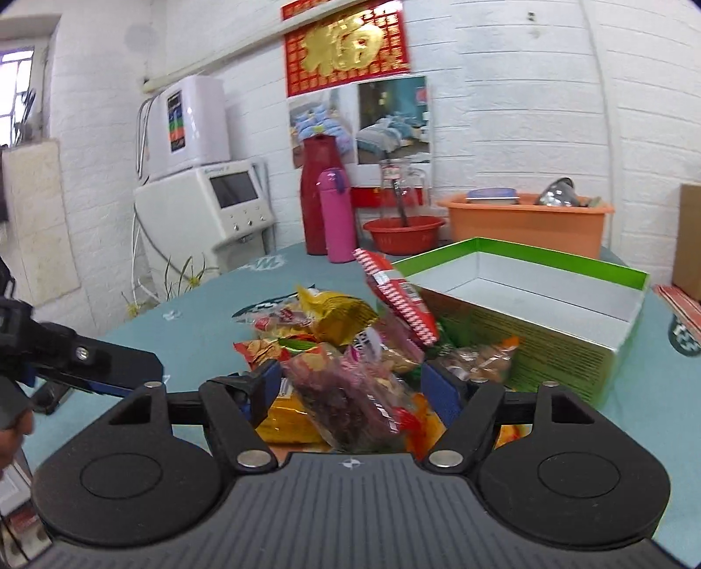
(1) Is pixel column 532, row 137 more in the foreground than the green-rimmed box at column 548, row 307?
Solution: no
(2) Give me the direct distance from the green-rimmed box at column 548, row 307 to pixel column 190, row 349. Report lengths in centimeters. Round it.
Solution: 47 centimeters
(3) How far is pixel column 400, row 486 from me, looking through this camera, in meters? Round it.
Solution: 0.05 meters
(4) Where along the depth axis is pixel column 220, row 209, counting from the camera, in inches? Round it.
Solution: 31 inches
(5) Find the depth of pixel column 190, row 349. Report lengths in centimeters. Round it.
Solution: 38 centimeters
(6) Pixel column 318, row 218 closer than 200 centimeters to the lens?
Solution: yes
